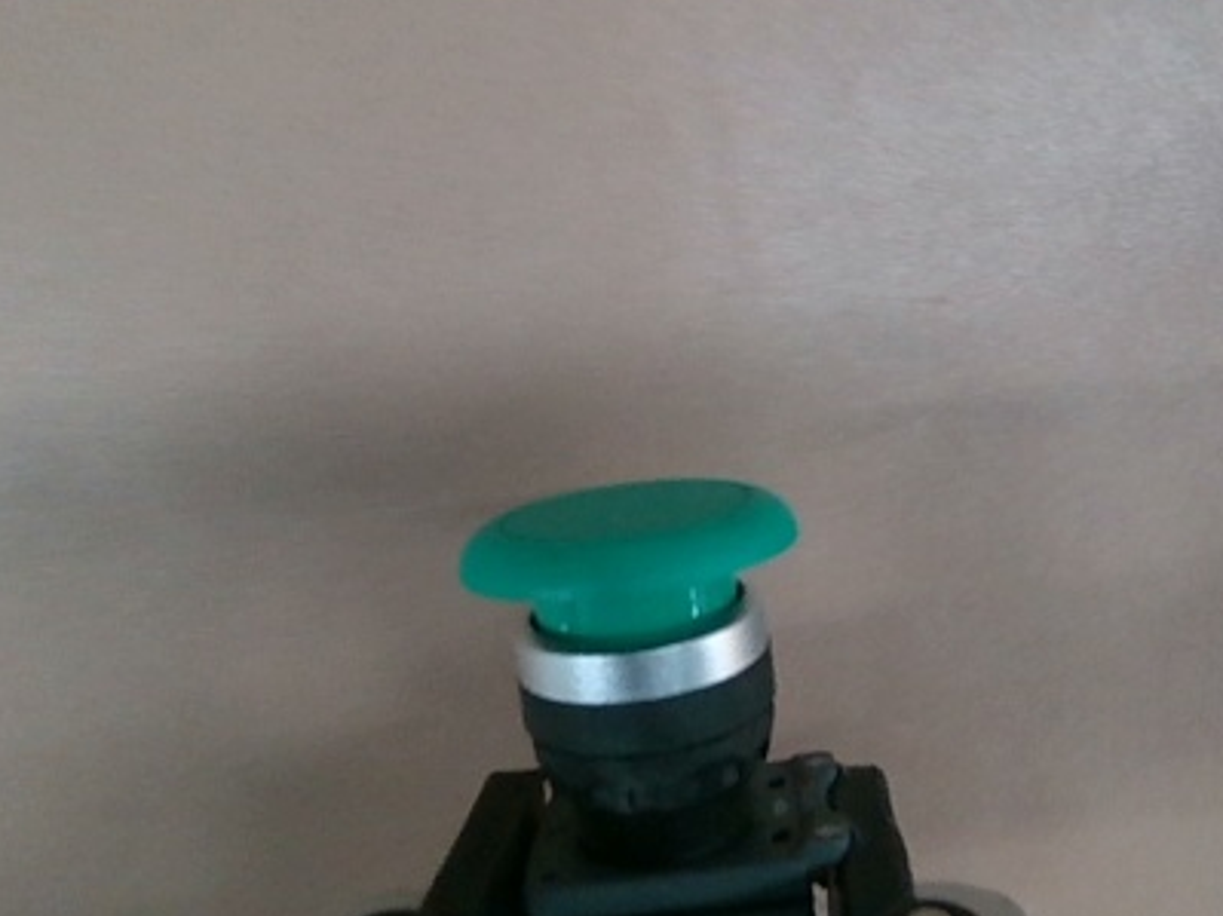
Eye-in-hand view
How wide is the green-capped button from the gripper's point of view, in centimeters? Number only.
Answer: 3.5
